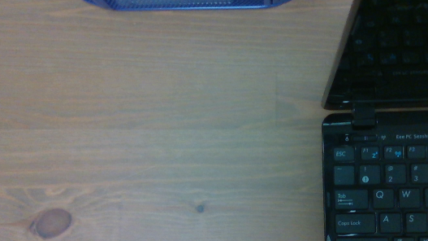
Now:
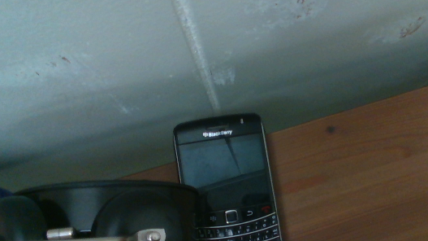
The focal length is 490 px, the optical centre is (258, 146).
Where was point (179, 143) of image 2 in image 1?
out of view
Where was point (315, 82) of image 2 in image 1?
out of view
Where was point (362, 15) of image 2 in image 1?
out of view
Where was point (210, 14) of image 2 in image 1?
out of view
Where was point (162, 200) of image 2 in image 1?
out of view
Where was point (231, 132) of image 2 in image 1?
out of view
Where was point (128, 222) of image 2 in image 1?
out of view
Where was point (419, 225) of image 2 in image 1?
out of view
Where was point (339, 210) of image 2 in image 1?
out of view
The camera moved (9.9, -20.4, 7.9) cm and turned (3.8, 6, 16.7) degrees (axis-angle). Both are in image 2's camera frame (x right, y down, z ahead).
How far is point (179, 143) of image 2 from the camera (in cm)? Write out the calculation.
In image 1: out of view, so can't triangulate
Depth ≈ 31.6 cm
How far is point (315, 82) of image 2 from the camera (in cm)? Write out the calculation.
In image 1: out of view, so can't triangulate
Depth ≈ 36.4 cm
